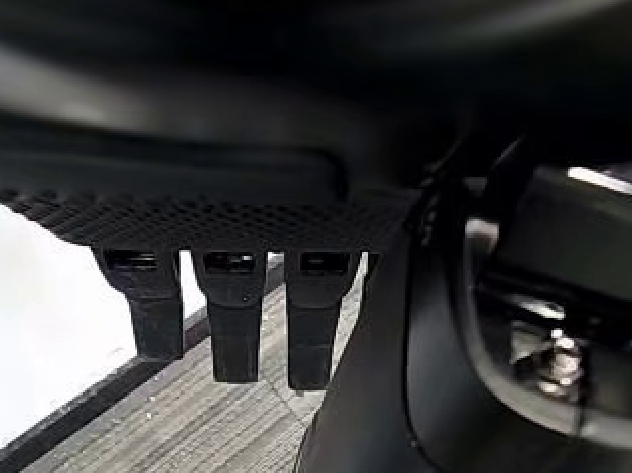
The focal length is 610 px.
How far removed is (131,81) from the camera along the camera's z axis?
0.053 metres

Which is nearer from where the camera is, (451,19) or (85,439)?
(451,19)

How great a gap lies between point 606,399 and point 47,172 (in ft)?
0.197

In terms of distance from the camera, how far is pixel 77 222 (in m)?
0.082

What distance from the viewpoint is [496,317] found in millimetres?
63

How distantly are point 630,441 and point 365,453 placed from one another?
1.15 inches

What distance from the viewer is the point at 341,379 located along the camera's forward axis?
0.079 m

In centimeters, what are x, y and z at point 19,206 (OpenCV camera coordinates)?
(-3.7, -0.4, 7.7)

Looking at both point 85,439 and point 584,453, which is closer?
point 584,453

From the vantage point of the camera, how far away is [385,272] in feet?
0.226

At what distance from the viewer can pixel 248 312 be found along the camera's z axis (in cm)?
14.9

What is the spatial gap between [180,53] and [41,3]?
0.010 meters

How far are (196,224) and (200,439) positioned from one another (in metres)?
0.527

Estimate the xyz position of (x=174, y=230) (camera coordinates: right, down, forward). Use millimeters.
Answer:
(-19, -1, 81)

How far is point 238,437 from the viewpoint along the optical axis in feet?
1.845

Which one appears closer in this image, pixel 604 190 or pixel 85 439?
pixel 604 190

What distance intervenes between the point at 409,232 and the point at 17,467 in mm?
551

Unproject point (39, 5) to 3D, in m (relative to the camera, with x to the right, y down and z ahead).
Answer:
(-0.021, -0.017, 0.049)

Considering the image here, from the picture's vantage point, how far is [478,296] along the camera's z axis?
0.064 meters

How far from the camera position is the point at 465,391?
0.197 ft

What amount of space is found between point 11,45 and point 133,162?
13 millimetres
